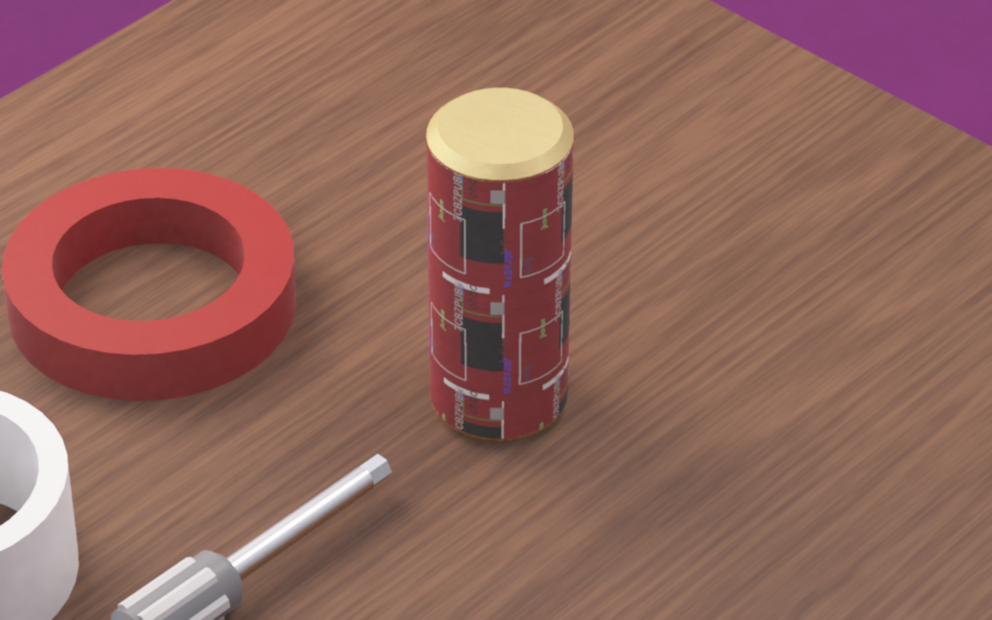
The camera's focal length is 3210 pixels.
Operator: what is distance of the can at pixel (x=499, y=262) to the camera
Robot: 1.16 meters
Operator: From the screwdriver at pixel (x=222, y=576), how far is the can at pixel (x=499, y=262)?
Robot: 0.15 meters
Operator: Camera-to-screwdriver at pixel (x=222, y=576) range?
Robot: 1.14 meters
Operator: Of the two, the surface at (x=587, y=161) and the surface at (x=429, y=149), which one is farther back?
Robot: the surface at (x=587, y=161)
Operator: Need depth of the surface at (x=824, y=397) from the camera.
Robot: 1.24 meters
